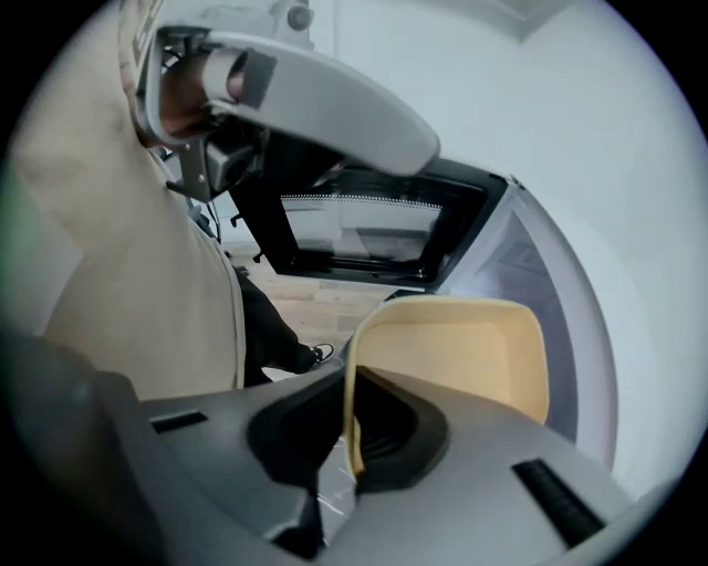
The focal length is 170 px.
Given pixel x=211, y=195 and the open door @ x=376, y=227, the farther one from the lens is the open door @ x=376, y=227.
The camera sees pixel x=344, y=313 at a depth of 107 cm.
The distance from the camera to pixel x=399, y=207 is 20 cm.
